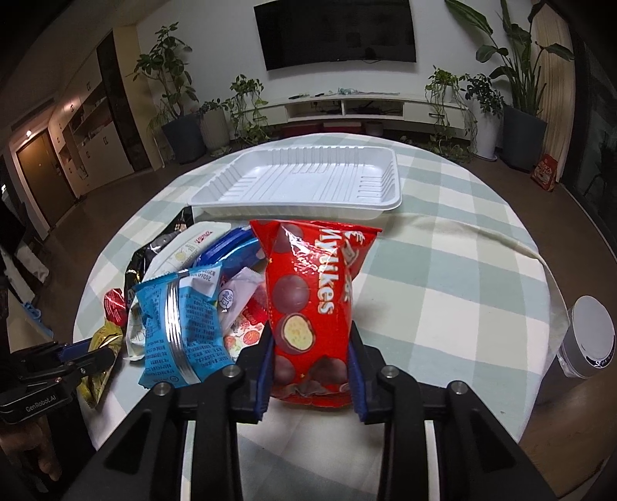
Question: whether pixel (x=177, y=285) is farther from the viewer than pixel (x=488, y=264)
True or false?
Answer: false

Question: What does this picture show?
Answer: A gripper is holding a red snack bag over a table with other packaged snacks and an empty white tray, in what looks like a living room.

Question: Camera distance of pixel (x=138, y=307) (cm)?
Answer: about 15.9 cm

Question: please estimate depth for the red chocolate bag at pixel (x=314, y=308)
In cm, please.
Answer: about 10.3 cm

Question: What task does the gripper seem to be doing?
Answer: Picking up a snack bag, perhaps to put it in the tray.

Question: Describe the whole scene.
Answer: A black gripper with blue pads is at a red Mylikes bag on a round table with a checked cloth. A pile of other packaged snacks sits to the left, and an empty white plastic tray is behind them. In the background are a wall-mounted TV, a low white cabinet and several potted plants.

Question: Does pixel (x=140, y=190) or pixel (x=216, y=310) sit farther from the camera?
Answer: pixel (x=140, y=190)

